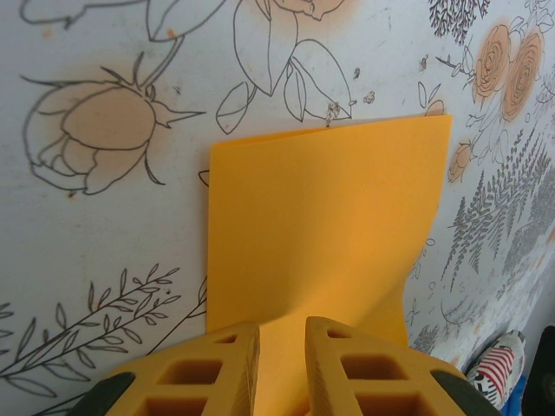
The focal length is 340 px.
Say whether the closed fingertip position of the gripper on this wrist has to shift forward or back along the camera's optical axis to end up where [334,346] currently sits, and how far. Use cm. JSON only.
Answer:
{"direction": "back", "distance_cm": 2.0}

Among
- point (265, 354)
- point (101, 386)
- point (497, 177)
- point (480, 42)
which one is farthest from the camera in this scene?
point (497, 177)

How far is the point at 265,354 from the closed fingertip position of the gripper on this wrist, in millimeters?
10

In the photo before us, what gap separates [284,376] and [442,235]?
10.2 cm

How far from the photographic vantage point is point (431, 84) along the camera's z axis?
0.109m

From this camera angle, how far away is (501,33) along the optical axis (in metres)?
0.128

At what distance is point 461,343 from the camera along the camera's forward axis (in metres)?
0.278

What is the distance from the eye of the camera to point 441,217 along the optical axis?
0.501 feet

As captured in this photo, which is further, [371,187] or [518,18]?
[518,18]

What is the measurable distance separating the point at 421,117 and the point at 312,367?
0.274 feet

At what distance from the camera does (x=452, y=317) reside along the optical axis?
0.748ft

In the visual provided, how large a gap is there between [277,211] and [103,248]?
0.124 feet

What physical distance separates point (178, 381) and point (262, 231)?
0.120ft

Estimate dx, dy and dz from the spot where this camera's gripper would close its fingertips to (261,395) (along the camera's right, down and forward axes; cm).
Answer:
(-0.6, 2.3, 1.2)

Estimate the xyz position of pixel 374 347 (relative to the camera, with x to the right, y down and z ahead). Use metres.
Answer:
(0.022, 0.030, 0.073)

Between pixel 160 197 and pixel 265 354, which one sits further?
pixel 265 354

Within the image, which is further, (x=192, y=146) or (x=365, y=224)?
(x=365, y=224)

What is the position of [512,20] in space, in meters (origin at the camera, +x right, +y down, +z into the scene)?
(0.092, -0.073, 0.131)

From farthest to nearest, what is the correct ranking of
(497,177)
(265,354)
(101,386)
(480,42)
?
(497,177) > (480,42) > (265,354) > (101,386)

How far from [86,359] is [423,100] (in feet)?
0.373

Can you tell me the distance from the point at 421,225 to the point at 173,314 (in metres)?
0.107

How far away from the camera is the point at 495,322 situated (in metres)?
0.350

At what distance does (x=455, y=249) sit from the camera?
18.2cm

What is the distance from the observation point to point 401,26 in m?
0.089

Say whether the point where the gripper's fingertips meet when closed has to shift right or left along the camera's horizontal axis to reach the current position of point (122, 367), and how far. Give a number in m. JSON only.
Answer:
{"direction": "left", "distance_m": 0.032}

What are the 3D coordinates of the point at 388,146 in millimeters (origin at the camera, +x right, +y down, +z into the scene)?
(34, -19, 103)

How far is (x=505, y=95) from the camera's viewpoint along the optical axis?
0.153 metres
